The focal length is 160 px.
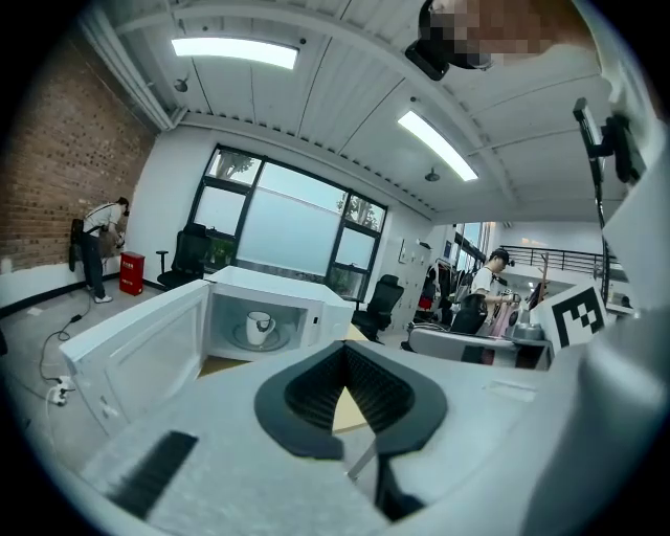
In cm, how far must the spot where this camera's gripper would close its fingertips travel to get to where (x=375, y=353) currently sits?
2.6

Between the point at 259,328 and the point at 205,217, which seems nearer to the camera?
the point at 259,328

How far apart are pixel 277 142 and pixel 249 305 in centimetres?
260.7

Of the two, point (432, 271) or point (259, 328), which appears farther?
point (432, 271)

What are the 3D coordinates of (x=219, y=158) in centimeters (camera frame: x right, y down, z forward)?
(-198.0, -183.3, 198.1)

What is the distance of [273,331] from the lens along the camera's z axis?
1.852 feet

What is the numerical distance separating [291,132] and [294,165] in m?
0.59

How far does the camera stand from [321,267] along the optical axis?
290.7cm

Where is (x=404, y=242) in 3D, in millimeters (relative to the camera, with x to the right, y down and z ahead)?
(1198, -440, 2656)

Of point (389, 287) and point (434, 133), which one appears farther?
point (389, 287)

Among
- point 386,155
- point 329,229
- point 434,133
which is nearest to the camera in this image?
point 434,133

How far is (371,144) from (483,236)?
5727 millimetres

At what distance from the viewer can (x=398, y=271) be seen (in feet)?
8.83

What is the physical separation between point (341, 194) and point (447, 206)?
2.29 metres

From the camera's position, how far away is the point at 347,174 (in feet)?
8.39

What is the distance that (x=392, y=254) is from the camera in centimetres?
280.3

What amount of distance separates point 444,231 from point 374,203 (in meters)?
2.19

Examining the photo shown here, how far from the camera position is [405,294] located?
2.85 m

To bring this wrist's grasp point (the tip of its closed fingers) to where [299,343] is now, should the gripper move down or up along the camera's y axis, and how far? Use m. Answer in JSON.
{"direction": "down", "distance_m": 0.200}

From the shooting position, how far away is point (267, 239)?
2.50 m

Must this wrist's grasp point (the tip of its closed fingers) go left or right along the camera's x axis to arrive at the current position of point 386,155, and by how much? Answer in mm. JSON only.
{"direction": "right", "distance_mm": 751}

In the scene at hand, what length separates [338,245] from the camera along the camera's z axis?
9.672 ft

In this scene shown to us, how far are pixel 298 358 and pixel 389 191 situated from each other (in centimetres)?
330.8

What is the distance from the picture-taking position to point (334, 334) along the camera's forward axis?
48.2 cm

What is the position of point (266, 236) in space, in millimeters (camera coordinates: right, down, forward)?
(-1176, -520, 2482)

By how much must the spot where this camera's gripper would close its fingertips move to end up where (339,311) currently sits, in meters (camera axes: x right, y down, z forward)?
(0.001, 0.085, 0.371)

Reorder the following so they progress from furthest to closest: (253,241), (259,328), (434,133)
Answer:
(253,241) > (434,133) > (259,328)
